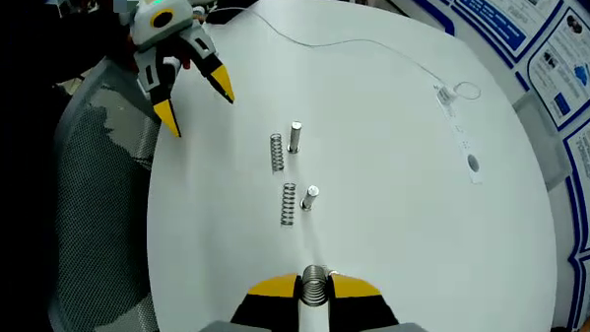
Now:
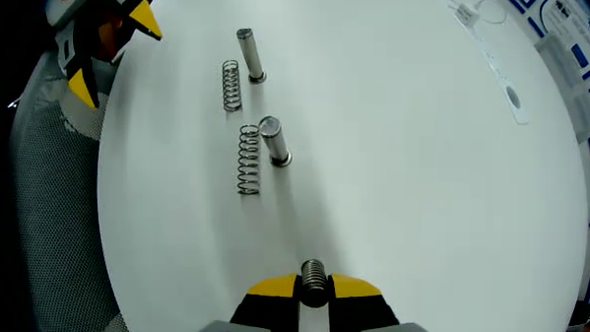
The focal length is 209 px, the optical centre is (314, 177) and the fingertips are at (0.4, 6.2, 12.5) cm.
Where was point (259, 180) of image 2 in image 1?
[294, 217]
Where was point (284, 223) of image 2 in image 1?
[306, 242]
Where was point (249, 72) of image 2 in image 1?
[290, 146]
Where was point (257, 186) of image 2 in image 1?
[292, 220]
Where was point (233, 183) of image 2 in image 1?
[278, 217]
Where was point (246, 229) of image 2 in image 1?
[283, 245]
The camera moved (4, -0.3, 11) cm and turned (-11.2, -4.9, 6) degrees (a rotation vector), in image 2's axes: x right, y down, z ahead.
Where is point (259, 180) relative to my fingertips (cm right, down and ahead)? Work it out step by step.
In image 1: (294, 217)
Lens distortion: small
Without the rotation = (294, 217) rotated by (11.2, 4.9, -6) degrees = (314, 177)
Parallax in x = 314 − 259 = 55 px
Pixels from centre = 314 − 314 = 0 px
Depth = (focal length × move right − pixels from centre × move ahead) ÷ parallax = (209 × 4 − 0 × 11) ÷ 55 = (836 − 0) ÷ 55 = 836 ÷ 55 = 15.2 cm
Right of the camera = (x − centre x) × depth ÷ focal length = (259 − 314) × 15.2 ÷ 209 = -4.0 cm
Down from the camera = (y − centre y) × depth ÷ focal length = (180 − 177) × 15.2 ÷ 209 = 0.2 cm
From the fingertips = (right, down, depth) − fingertips = (-4.0, 0.2, 15.2) − (0.4, 6.2, 12.5) = (-4.4, -6.0, 2.7) cm
If I closed now, would that point be between the fingertips? no
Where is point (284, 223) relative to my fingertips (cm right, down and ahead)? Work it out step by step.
In image 1: (306, 242)
Lens distortion: small
Without the rotation = (306, 242) rotated by (11.2, 4.9, -6) degrees = (328, 199)
Parallax in x = 328 − 284 = 44 px
Pixels from centre = 328 − 314 = 14 px
Depth = (focal length × move right − pixels from centre × move ahead) ÷ parallax = (209 × 4 − 14 × 11) ÷ 44 = (836 − 154) ÷ 44 = 682 ÷ 44 = 15.5 cm
Right of the camera = (x − centre x) × depth ÷ focal length = (284 − 314) × 15.5 ÷ 209 = -2.2 cm
Down from the camera = (y − centre y) × depth ÷ focal length = (223 − 177) × 15.5 ÷ 209 = 3.4 cm
From the fingertips = (right, down, depth) − fingertips = (-2.2, 3.4, 15.5) − (0.4, 6.2, 12.5) = (-2.6, -2.8, 3.0) cm
If I closed now, would that point be between the fingertips? no
